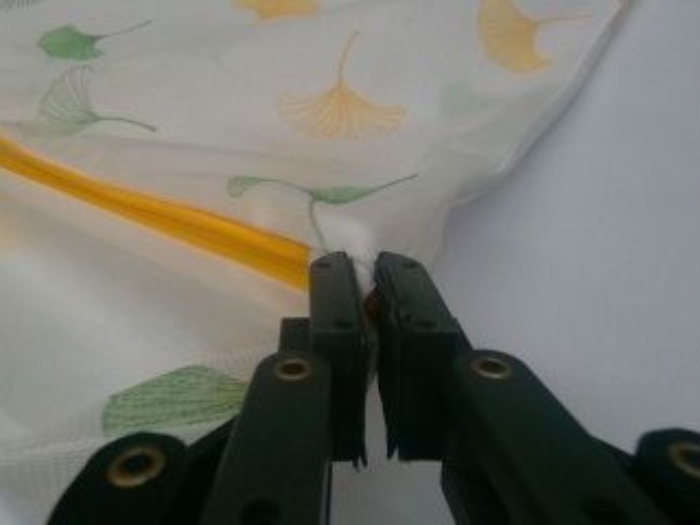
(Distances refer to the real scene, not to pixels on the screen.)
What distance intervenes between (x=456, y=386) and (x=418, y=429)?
0.015 metres

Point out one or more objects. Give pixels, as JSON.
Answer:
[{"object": "orange band", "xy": [130, 215]}]

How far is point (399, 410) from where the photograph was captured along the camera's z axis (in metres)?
0.080

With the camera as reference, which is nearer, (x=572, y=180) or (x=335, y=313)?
(x=335, y=313)

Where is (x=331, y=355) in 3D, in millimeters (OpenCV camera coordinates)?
(-3, 15, 77)

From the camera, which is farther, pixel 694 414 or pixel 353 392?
pixel 694 414

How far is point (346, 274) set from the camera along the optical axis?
3.78 inches

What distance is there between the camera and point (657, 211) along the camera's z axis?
0.207 meters

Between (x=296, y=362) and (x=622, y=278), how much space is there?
6.25 inches

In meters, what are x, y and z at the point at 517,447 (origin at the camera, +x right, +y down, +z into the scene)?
(0.019, 0.021, 0.056)

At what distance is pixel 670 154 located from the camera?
23.0 centimetres

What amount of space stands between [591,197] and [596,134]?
4.6 centimetres

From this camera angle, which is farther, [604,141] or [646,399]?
[604,141]

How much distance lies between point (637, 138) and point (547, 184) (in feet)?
0.196

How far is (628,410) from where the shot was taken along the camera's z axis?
0.512ft

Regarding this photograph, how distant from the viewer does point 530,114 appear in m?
0.241

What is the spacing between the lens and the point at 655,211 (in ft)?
0.680

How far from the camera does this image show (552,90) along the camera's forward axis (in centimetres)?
25.3
